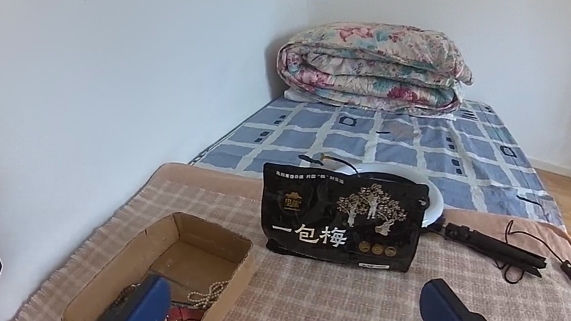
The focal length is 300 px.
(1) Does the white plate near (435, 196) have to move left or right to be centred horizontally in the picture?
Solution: left
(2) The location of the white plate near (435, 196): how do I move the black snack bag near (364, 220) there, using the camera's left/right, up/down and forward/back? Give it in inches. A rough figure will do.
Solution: right by 7 inches / up by 1 inch / forward by 6 inches
